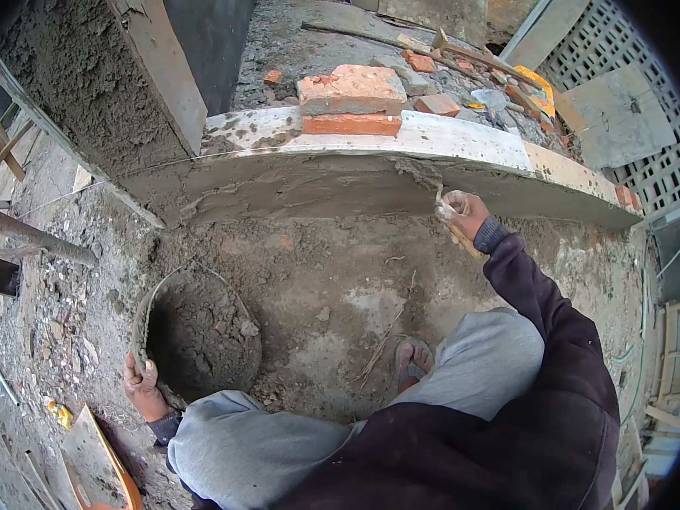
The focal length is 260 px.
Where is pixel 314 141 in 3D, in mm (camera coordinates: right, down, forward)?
(-38, -181, 389)

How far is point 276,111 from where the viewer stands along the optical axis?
0.393 metres

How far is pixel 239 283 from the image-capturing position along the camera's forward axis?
593 mm

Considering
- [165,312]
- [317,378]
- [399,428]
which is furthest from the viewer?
[317,378]

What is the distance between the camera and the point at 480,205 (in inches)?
14.77

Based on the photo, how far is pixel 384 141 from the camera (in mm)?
407

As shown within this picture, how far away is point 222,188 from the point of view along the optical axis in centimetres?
45.3

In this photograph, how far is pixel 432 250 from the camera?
693mm

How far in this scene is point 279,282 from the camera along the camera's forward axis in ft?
1.986

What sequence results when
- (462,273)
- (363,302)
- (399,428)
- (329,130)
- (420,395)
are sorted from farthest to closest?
(462,273)
(363,302)
(329,130)
(420,395)
(399,428)

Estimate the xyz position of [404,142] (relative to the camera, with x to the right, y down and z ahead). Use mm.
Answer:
(113, -194, 413)

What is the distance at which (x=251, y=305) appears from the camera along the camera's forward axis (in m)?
0.561

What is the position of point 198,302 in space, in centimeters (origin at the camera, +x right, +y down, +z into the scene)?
(-28.5, 9.4, 47.0)

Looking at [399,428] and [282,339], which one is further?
[282,339]

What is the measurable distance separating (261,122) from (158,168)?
18.7 cm

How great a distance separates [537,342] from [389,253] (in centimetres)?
45.6

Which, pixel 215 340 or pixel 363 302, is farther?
pixel 363 302

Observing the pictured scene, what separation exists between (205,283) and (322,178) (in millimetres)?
298

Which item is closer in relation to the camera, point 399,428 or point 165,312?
point 399,428

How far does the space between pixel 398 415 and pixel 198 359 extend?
38.8cm

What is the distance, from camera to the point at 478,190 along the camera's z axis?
0.551 metres

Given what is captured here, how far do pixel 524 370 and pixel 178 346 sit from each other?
0.611m

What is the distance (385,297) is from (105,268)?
78.3 cm
